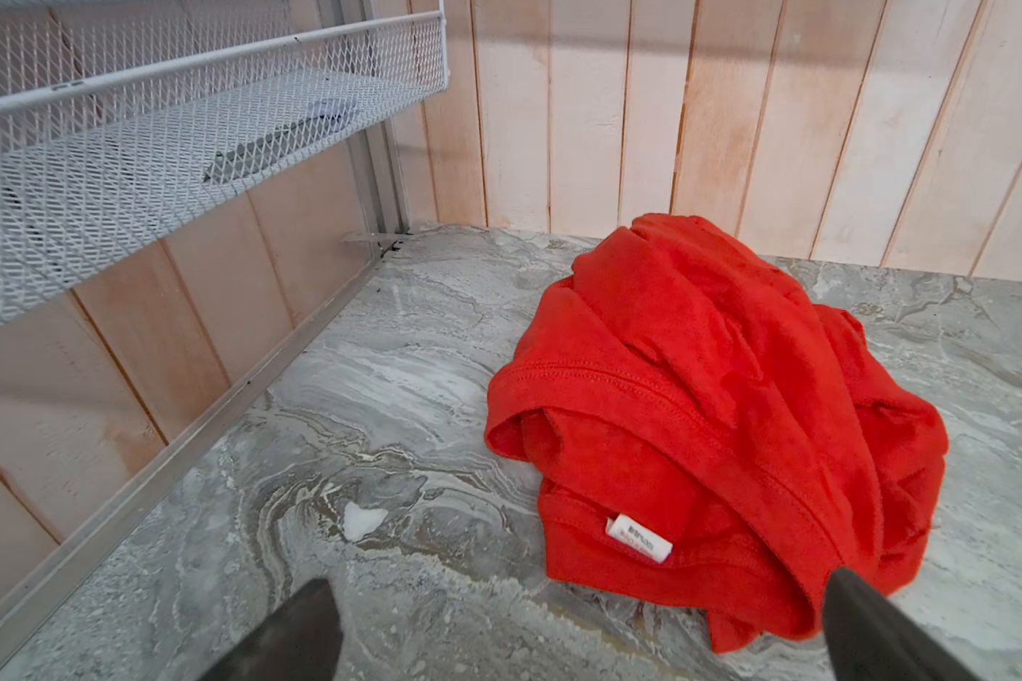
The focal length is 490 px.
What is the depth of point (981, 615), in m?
0.204
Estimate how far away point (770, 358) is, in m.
0.230
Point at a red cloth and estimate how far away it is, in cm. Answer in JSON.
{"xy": [697, 402], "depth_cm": 23.1}
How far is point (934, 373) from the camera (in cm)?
32.2
